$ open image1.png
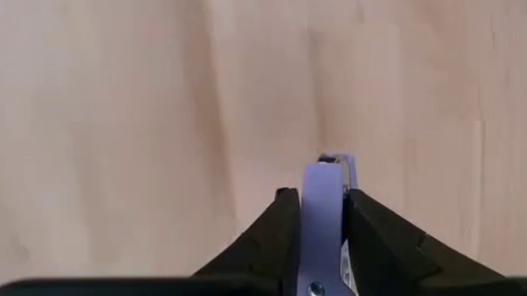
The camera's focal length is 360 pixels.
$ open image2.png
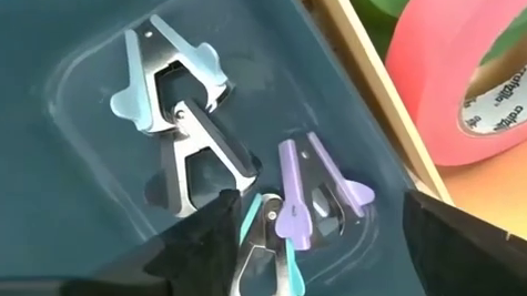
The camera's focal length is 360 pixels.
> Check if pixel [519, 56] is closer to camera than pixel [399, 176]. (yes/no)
No.
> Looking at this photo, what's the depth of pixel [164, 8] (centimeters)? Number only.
18.0
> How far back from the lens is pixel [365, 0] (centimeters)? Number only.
13.5
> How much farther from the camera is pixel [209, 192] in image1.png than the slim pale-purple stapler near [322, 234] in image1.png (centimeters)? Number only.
9.0
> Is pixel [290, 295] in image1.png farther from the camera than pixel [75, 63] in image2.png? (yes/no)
No.
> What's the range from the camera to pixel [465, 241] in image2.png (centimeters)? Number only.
7.1
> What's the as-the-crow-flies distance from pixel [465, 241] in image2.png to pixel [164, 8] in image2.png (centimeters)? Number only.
16.6
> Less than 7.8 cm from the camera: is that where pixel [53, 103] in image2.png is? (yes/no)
No.
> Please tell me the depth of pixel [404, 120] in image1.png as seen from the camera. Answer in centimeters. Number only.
18.3
